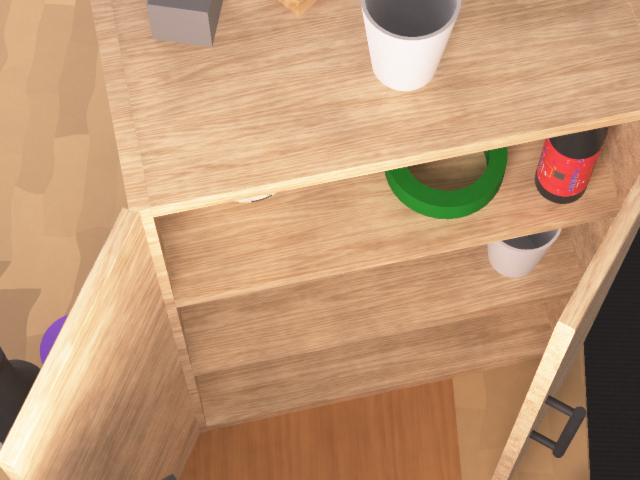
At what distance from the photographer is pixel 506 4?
1.09 m

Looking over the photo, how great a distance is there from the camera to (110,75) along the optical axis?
1.07m

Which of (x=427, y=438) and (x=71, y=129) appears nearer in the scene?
(x=427, y=438)

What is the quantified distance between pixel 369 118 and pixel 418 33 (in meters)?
0.08

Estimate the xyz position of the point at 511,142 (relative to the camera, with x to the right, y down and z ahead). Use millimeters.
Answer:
(145, -74, 1056)

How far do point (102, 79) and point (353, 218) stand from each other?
60.8cm

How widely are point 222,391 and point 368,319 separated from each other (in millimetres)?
238

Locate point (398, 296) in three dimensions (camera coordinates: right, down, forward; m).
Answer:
(0.078, 0.056, 1.381)

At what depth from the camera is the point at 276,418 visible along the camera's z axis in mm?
1532

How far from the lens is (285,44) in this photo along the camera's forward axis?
1.08 meters

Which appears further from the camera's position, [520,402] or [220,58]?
[520,402]

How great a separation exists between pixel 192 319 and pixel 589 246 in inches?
15.47

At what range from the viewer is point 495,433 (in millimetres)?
1526

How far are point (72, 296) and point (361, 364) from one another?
1.121 feet

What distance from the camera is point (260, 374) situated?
1537 mm

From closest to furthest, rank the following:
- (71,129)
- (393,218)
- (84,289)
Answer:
1. (84,289)
2. (393,218)
3. (71,129)

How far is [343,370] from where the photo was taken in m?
1.54

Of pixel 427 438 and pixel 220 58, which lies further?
pixel 427 438

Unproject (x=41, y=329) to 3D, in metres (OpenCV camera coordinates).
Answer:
(-0.316, 0.101, 1.578)

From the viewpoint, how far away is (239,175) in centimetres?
103.2

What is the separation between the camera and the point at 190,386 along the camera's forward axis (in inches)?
54.52

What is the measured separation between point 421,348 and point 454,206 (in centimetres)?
38.4

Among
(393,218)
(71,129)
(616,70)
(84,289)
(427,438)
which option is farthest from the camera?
(71,129)
